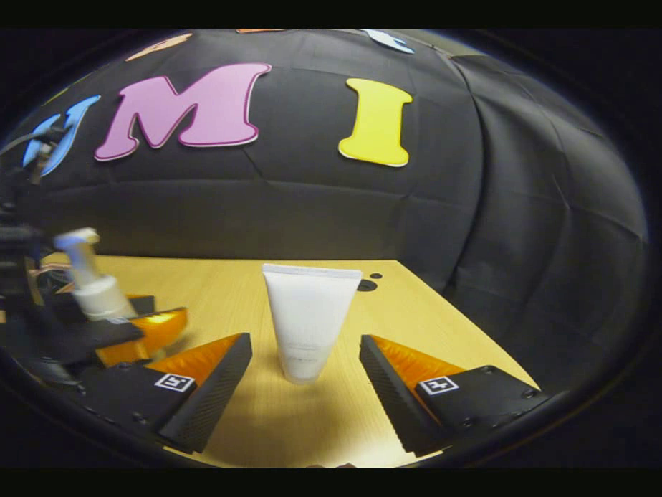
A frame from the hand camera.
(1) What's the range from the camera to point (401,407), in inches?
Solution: 2.6 inches.
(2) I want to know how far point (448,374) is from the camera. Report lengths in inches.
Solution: 3.3 inches.
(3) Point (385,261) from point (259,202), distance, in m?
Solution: 0.344 metres.
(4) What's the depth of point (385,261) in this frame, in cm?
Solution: 56.5 centimetres.
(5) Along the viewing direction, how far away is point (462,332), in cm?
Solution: 29.7 centimetres.
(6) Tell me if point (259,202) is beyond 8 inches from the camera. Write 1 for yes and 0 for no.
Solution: 1
